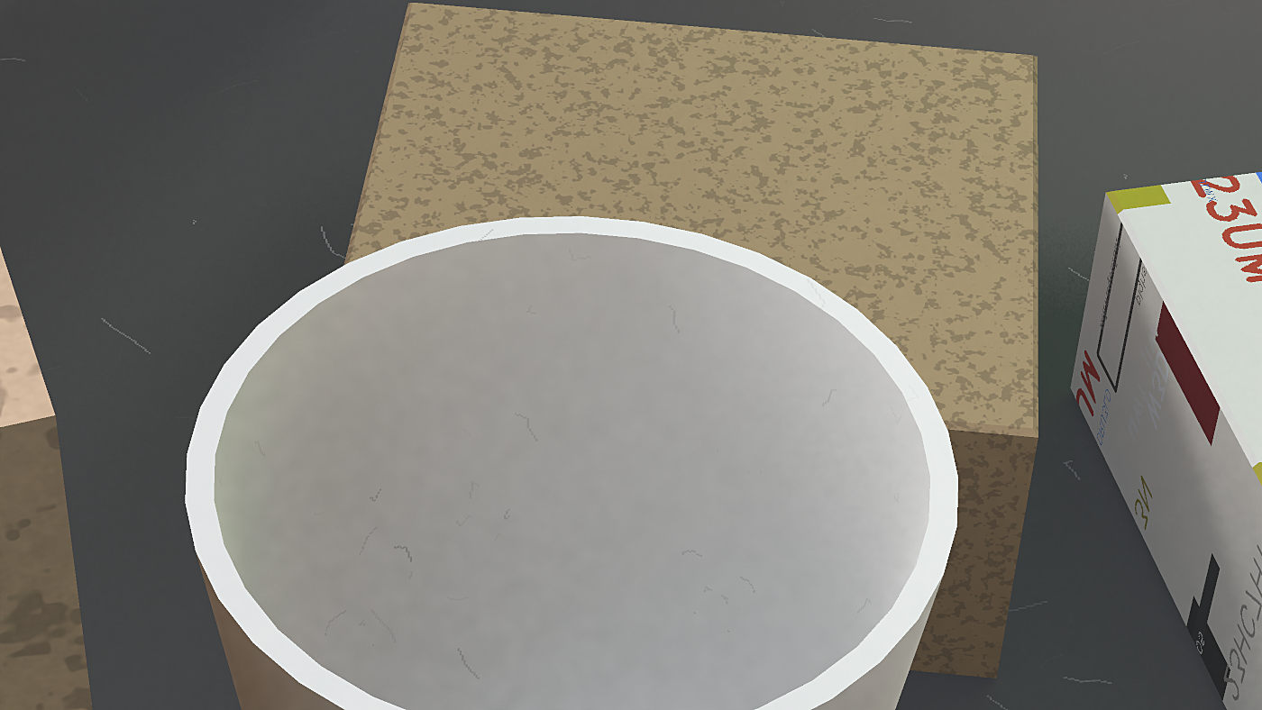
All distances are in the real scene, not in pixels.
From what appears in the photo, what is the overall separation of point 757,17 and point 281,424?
0.217m

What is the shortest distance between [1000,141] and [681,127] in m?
0.046

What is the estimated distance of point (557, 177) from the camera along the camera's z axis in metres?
0.439

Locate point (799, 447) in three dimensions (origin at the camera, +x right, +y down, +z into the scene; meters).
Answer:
(0.020, 0.011, 0.366)

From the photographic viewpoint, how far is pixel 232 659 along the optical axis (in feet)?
1.084

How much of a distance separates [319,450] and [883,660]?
0.259 feet

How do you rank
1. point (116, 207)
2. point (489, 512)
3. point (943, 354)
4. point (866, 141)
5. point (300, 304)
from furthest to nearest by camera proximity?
point (116, 207)
point (866, 141)
point (943, 354)
point (489, 512)
point (300, 304)

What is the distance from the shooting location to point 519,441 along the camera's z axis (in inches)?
14.92

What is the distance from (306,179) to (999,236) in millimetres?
132

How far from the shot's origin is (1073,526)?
0.461 meters

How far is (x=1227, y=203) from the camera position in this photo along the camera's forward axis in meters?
0.453

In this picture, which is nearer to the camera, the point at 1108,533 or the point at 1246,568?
the point at 1246,568

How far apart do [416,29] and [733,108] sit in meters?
0.050

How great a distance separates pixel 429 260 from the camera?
36.0cm

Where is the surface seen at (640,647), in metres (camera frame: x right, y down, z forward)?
(0.001, 0.037, 0.397)

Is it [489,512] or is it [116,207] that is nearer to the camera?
[489,512]

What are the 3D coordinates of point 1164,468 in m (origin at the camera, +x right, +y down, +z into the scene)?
(0.076, 0.016, 0.446)

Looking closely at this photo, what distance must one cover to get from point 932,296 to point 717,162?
4.0 centimetres

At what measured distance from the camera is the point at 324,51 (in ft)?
1.766

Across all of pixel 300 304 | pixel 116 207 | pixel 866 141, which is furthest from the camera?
pixel 116 207

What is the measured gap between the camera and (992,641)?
43.2 cm

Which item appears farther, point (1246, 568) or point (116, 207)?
point (116, 207)

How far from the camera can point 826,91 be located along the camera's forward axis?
0.456 m
